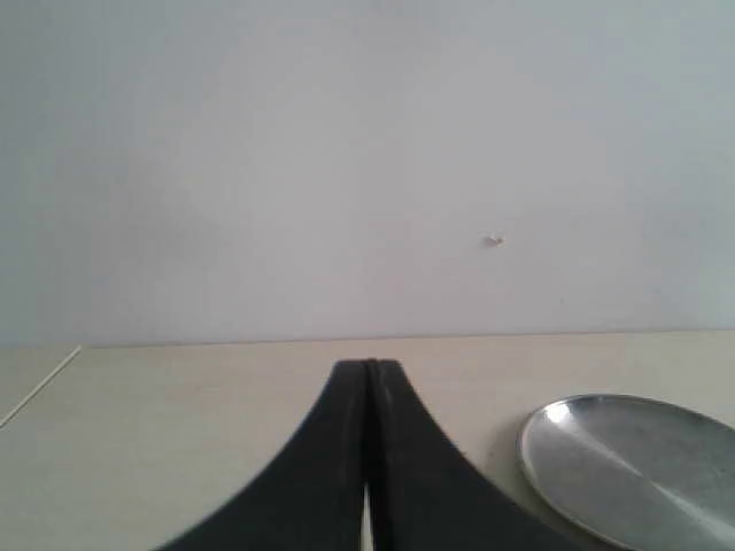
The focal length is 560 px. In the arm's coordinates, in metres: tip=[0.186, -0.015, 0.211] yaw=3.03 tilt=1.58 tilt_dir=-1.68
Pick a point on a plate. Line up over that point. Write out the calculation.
Plate: at (632, 465)
Spot straight below the gripper: below the picture
Offset right in the picture ≈ 0.203 m
Offset up in the picture ≈ 0.271 m
Picture right, in the arm's axes = (cos(yaw), sin(yaw)) = (cos(3.03), sin(3.03)) = (-0.994, 0.111)
Picture up, in the arm's axes = (-sin(yaw), cos(yaw)) = (-0.111, -0.994)
Move = offset right × picture right + offset up × picture up = 0.203 × (-0.994, 0.111) + 0.271 × (-0.111, -0.994) = (-0.232, -0.247) m
New position = tip + move = (0.186, -0.015) + (-0.232, -0.247) = (-0.046, -0.262) m
Distance to move = √((-0.232)² + (-0.247)²) = 0.339 m
Lined up to begin with (within 0.02 m)? 0.339 ≥ 0.02, so no
